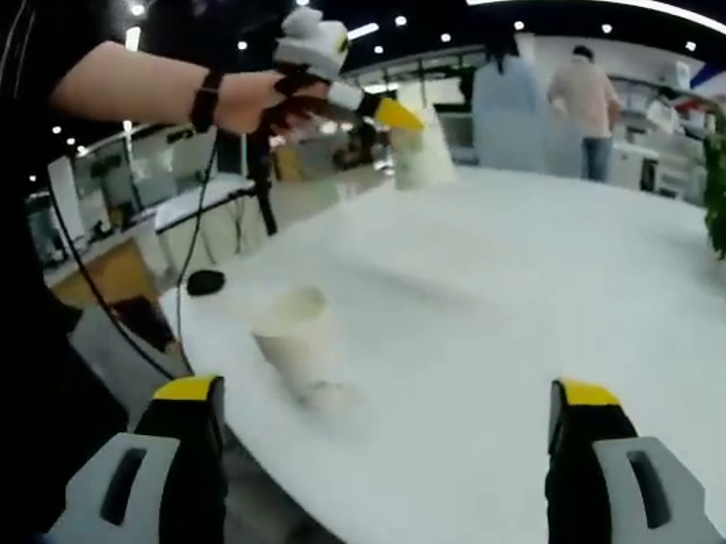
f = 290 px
- Is distance camera to the white worktop seen at x=506, y=332 smaller than 51 cm? Write 1 for yes and 0 for no.
= 1
- Can you tell how far the spot at pixel x=382, y=484 is from the camera, in centimeters? Round it. Number only.
= 19
- how far away is the spot at pixel x=369, y=385 from the camera in this shot
[centimeters] Round it. Number only.
= 29
